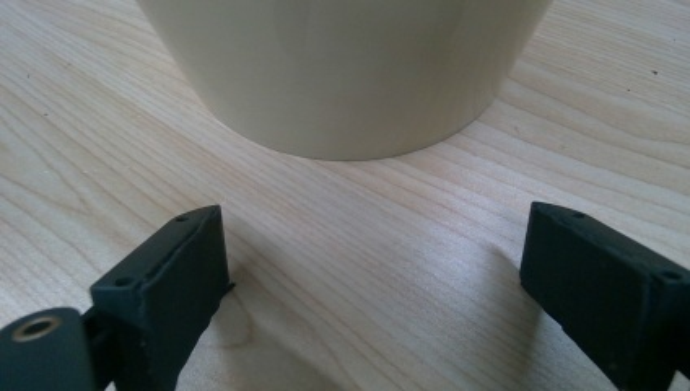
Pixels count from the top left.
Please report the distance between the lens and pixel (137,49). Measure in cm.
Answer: roughly 14.5 centimeters
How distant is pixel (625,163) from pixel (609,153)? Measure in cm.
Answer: roughly 0.6 centimeters
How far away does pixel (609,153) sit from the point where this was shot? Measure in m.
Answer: roughly 0.122 meters
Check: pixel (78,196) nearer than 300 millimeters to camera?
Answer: yes
